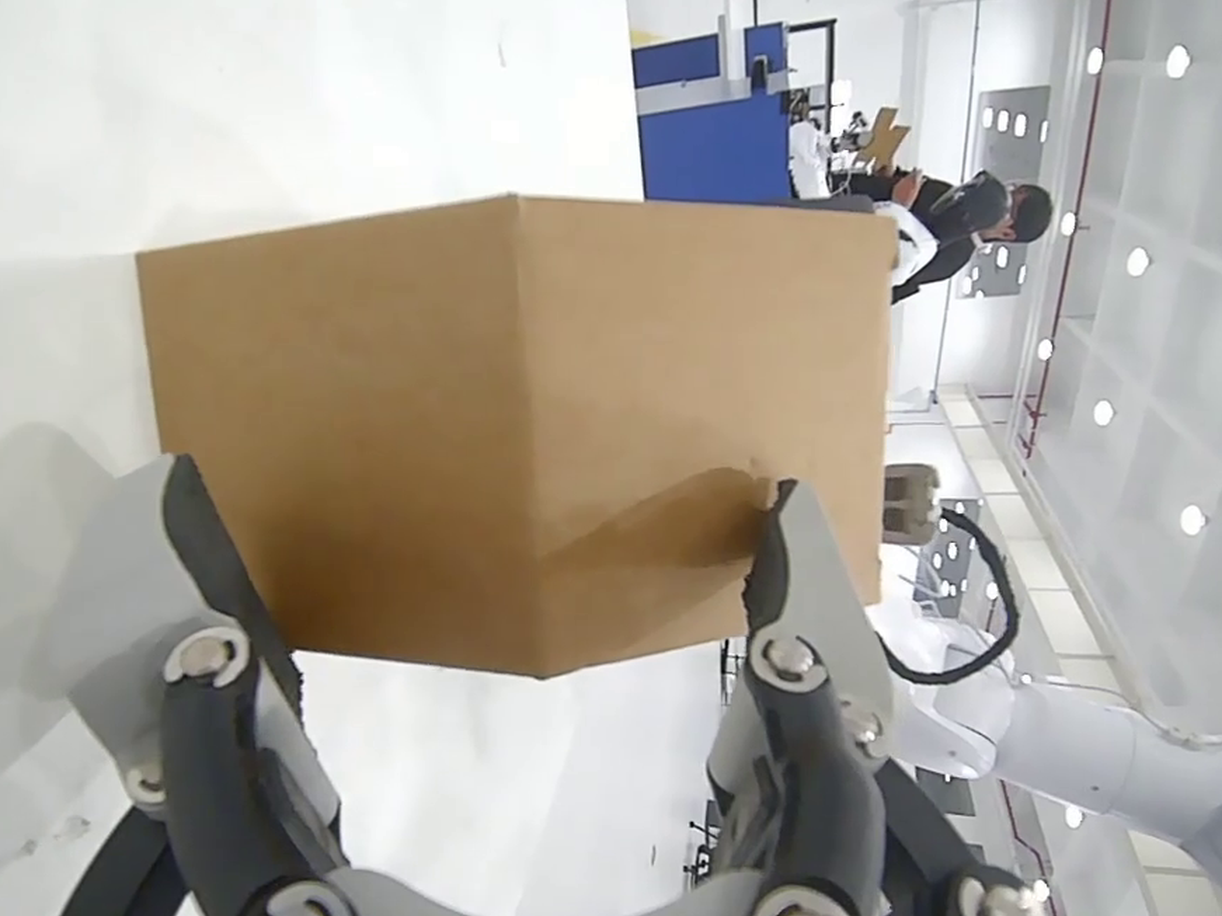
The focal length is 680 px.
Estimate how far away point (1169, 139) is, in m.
4.857
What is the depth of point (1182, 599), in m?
5.014
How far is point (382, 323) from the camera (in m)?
0.107
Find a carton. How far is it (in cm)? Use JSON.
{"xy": [518, 424], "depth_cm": 10.4}
